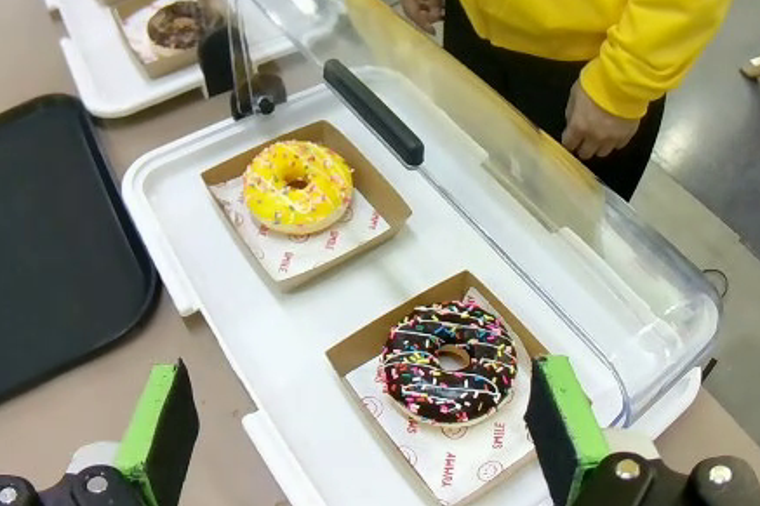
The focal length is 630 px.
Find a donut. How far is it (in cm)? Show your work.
Location: (437, 395)
Opposite edges: (381, 362), (515, 362)
Span in the image = 515 - 381 = 134 px
True span ≈ 9.2 cm
Depth = focal length · true span / span in the image = 630 · 9.2 / 134 = 43.3 cm
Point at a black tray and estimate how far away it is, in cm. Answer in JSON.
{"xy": [20, 270], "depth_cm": 48.8}
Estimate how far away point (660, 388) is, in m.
0.299
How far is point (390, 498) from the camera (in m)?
0.379
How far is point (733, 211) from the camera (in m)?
1.644
